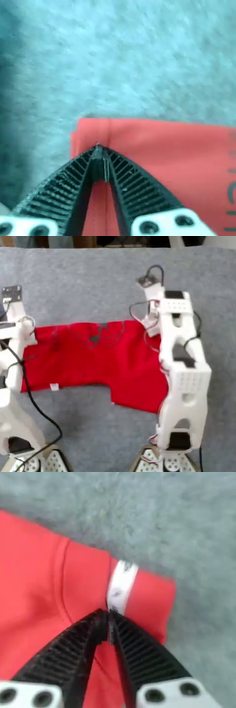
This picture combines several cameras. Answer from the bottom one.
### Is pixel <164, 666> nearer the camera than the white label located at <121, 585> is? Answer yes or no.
Yes.

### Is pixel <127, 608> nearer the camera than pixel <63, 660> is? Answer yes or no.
No.

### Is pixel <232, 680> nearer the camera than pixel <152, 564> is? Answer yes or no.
No.

